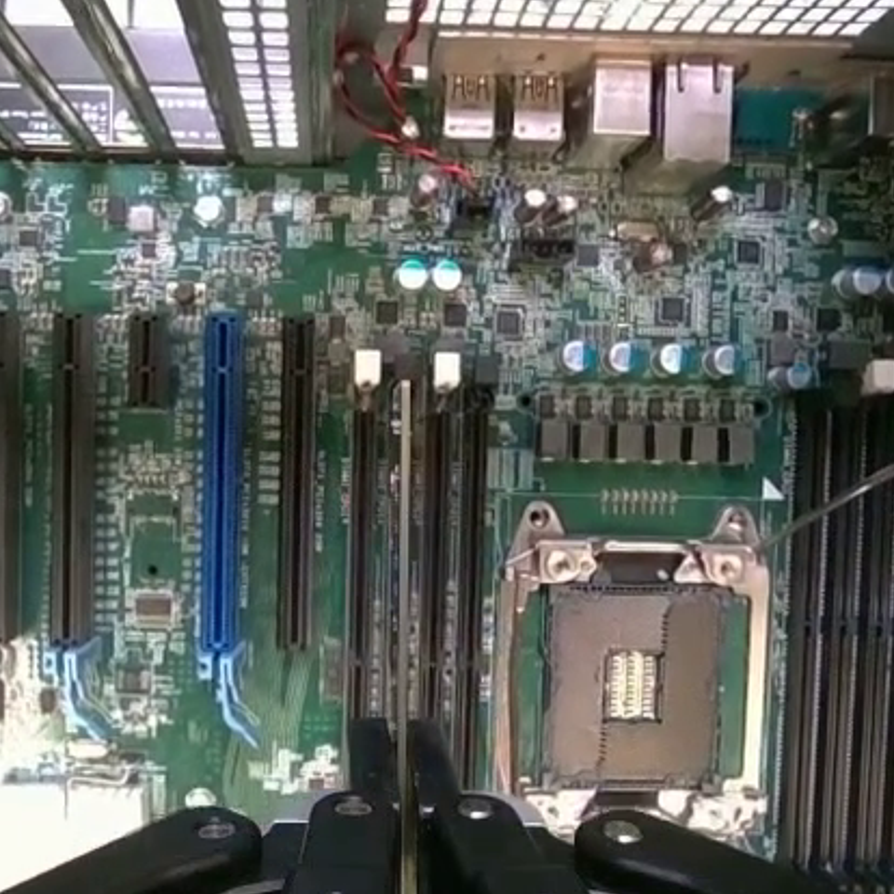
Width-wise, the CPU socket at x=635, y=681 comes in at 77 millimetres.
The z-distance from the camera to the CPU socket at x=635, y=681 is 238 millimetres.
